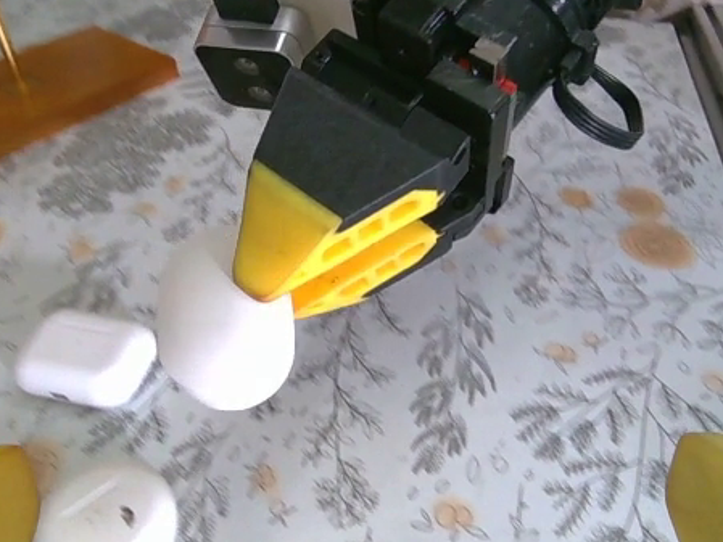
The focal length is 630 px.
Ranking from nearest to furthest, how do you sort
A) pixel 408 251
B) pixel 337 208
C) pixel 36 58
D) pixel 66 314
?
pixel 337 208 → pixel 408 251 → pixel 66 314 → pixel 36 58

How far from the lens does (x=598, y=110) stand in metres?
0.473

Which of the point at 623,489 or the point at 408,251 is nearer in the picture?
the point at 408,251

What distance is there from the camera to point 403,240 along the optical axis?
215 millimetres

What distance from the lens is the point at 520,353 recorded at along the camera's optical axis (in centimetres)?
30.0

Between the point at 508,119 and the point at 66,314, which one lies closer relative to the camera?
the point at 508,119

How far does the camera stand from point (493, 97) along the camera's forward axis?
17.4 cm

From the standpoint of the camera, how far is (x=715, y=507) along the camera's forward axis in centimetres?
8.3

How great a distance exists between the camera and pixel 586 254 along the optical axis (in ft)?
1.156

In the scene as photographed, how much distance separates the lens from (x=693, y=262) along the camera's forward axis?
34.7 cm

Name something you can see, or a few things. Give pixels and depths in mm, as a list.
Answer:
- round white case (110, 534): 214 mm
- squarish white case (84, 361): 269 mm

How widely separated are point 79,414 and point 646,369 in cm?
25.6

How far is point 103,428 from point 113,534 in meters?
0.065

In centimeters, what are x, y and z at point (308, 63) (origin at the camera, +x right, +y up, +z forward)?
(-1.7, 6.8, 20.2)

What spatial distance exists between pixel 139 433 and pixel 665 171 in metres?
0.354

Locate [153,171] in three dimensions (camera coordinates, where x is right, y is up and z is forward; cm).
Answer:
(-13.9, 6.7, 41.1)

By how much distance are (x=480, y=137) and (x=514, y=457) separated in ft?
0.459

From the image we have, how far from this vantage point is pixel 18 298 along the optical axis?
324mm
